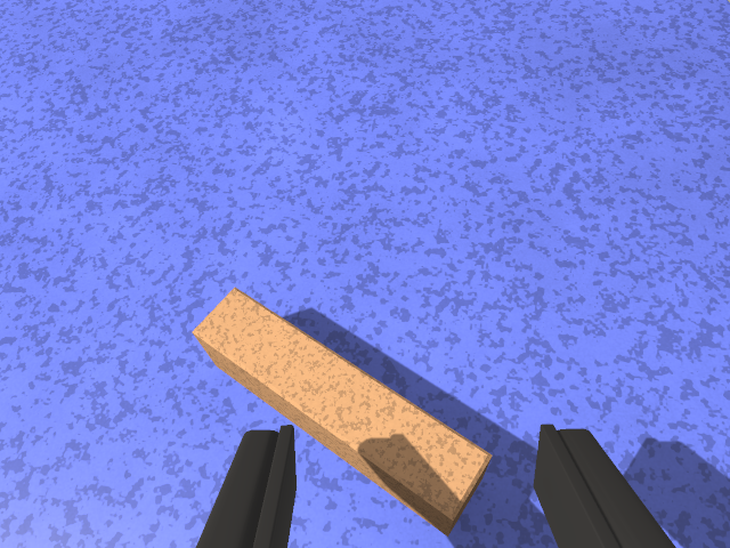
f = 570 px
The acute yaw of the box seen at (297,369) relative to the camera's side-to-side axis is 36°.
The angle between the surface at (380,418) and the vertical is 90°.
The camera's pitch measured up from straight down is 33°.
